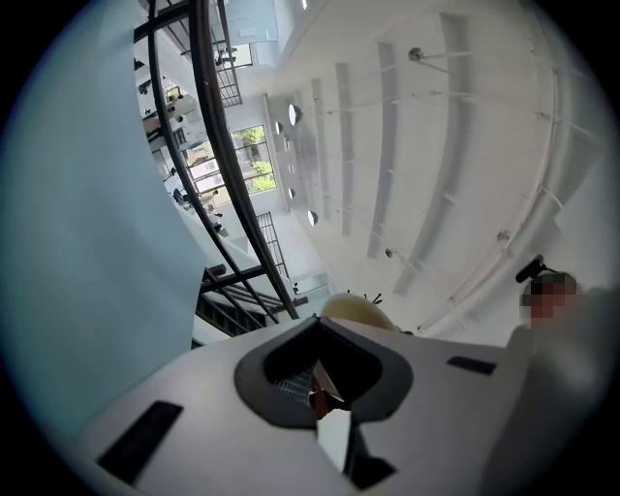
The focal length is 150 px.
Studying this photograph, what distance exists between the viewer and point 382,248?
3.972 m

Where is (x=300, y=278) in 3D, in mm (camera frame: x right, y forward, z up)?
(-400, 4927, -1088)

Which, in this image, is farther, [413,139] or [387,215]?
[387,215]

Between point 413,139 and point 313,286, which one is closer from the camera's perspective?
point 413,139

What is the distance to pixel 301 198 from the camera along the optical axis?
7.284 m

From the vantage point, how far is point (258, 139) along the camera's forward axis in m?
5.781

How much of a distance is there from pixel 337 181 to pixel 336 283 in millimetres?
3428

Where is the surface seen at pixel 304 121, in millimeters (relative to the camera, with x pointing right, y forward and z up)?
(-314, 4825, 5042)

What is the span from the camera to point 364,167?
352.7 centimetres

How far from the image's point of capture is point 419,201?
2.420 meters

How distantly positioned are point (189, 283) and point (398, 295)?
14.936 ft

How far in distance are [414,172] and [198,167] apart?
833.2cm

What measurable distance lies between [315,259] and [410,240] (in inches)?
126.29

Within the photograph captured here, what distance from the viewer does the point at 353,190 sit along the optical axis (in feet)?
14.519

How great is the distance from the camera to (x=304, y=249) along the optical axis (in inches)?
222.12

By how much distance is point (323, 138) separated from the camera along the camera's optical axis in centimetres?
444.8

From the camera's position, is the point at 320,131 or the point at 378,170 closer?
the point at 378,170
